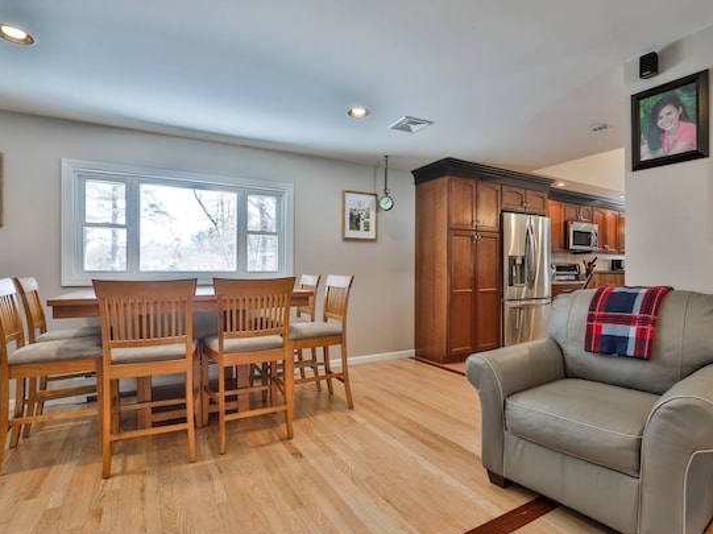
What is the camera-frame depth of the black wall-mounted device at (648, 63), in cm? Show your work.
Edge pixels: (648, 52), (648, 78)
True size parallel to the image plane ~ 14.4 cm
Apparent size = 78 - 52 = 26 px
Focal length ~ 390 px
Distance = focal length * true size / apparent size = 390 * 14.4 / 26 = 216.0 cm
